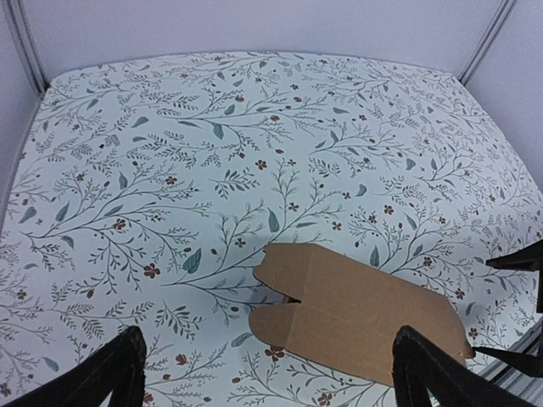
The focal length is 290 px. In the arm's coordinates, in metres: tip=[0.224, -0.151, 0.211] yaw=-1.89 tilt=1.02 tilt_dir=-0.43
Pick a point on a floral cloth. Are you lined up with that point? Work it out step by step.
Floral cloth: pixel (166, 165)
Where the gripper would land if it went straight down: (234, 359)
Offset right in the picture ≈ -0.109 m
Offset up in the picture ≈ 0.241 m
Picture right, in the arm's axes = (cos(yaw), sin(yaw)) = (cos(-1.89), sin(-1.89)) = (-0.314, -0.949)
Picture up, in the arm's axes = (-sin(yaw), cos(yaw)) = (0.949, -0.314)
Move = offset right · picture right + offset up · picture up = -0.109 · (-0.314, -0.949) + 0.241 · (0.949, -0.314) = (0.263, 0.028) m
Goal = tip + move = (0.224, -0.151) + (0.263, 0.028) = (0.487, -0.123) m
Distance to move = √(0.263² + 0.028²) = 0.264 m
Lined up (within 0.02 m)? 0.264 ≥ 0.02, so no
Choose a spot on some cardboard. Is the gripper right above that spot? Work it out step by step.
Cardboard: pixel (342, 315)
Where the gripper would land if it went straight down: (234, 359)
Offset right in the picture ≈ 0.078 m
Offset up in the picture ≈ 0.031 m
Picture right, in the arm's axes = (cos(yaw), sin(yaw)) = (cos(-1.89), sin(-1.89)) = (-0.314, -0.949)
Picture up, in the arm's axes = (-sin(yaw), cos(yaw)) = (0.949, -0.314)
Move = offset right · picture right + offset up · picture up = 0.078 · (-0.314, -0.949) + 0.031 · (0.949, -0.314) = (0.005, -0.084) m
Goal = tip + move = (0.224, -0.151) + (0.005, -0.084) = (0.229, -0.235) m
Distance to move = √(0.005² + (-0.084)²) = 0.084 m
Lined up (within 0.02 m)? 0.084 ≥ 0.02, so no
